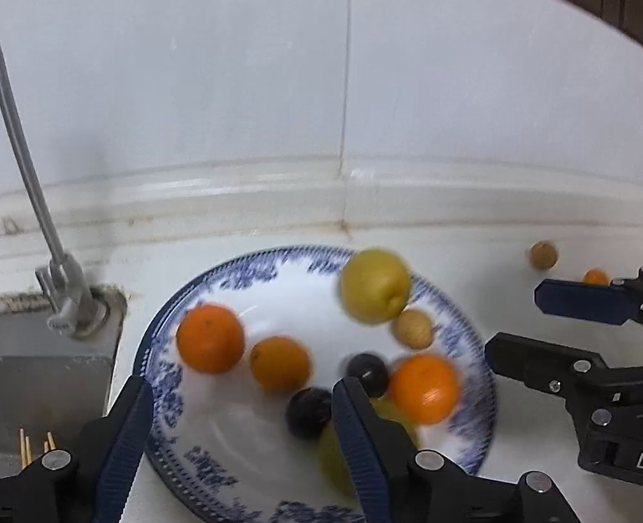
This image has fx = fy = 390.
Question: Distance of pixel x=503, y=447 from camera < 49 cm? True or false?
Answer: true

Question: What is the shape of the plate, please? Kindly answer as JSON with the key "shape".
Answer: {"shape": "round"}

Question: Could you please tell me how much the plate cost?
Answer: Sorry, the photo can't show that.

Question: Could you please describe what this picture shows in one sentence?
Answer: A blue-and-white patterned plate holding various round fruits sits on a white counter beside a metal basin, with black gripper fingers reaching in from the bottom and right edges.

